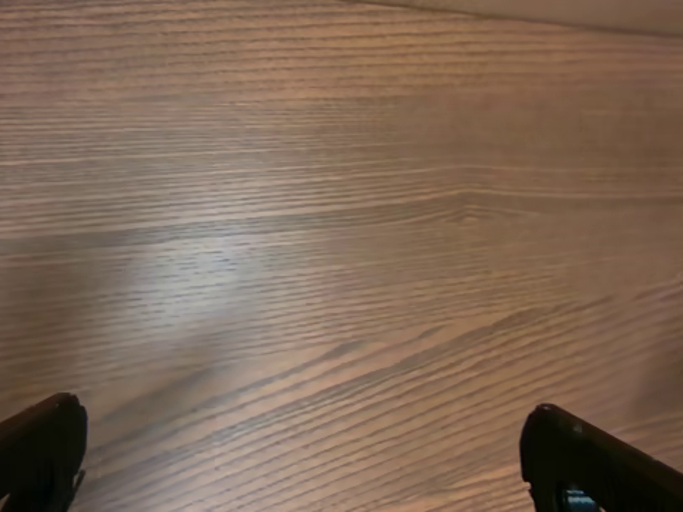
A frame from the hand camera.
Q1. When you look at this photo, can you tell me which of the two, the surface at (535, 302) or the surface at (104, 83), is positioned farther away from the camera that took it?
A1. the surface at (535, 302)

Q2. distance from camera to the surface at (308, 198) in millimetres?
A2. 324 millimeters

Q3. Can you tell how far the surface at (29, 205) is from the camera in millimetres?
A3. 252 millimeters

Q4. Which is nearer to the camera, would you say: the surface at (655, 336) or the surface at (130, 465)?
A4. the surface at (130, 465)

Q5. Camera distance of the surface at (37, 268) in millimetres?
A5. 251 millimeters

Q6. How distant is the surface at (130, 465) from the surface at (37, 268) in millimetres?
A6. 127 millimeters

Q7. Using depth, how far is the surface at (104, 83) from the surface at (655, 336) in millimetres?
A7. 517 millimeters

